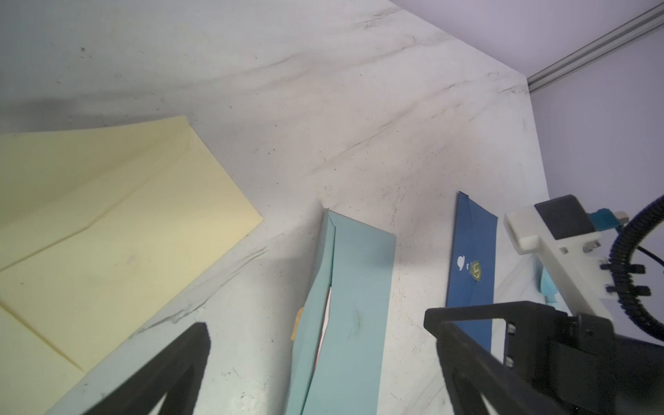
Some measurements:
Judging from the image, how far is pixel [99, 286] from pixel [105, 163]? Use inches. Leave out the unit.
3.6
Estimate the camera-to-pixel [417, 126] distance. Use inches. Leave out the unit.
14.8
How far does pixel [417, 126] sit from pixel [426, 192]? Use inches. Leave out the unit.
4.0
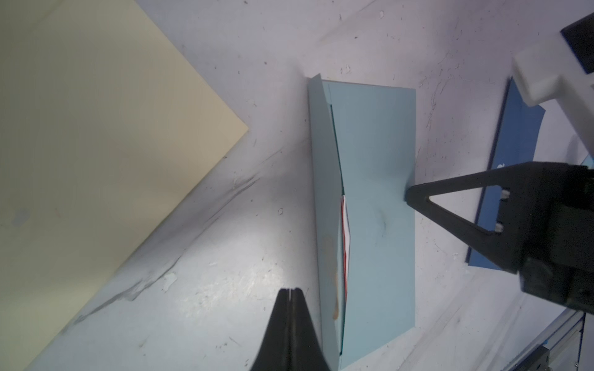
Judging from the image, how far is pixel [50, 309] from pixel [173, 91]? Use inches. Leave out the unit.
4.6
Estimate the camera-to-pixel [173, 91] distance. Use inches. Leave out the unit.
4.5
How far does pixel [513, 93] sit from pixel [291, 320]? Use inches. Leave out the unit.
13.9
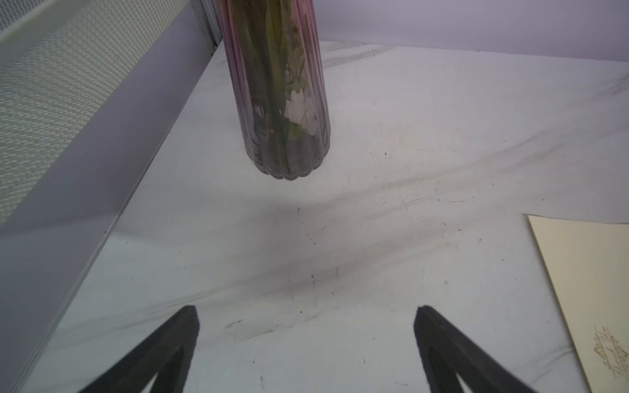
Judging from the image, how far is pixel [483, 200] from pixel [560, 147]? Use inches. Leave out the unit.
5.3
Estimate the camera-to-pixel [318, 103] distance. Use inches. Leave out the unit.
8.2
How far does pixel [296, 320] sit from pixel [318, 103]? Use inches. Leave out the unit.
7.5
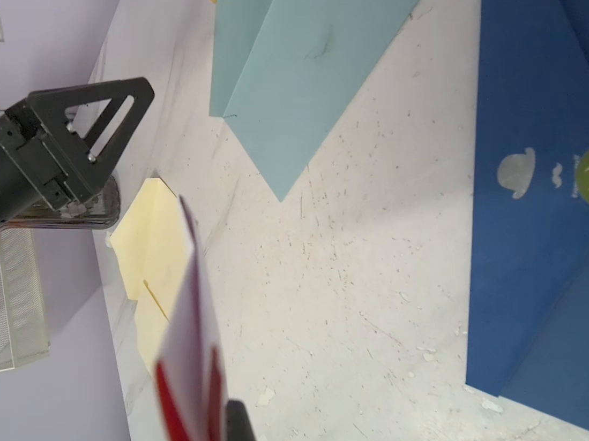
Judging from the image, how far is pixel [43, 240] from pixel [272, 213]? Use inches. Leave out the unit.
25.1
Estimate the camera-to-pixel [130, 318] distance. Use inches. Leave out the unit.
24.4
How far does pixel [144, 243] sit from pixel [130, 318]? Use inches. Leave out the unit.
7.3
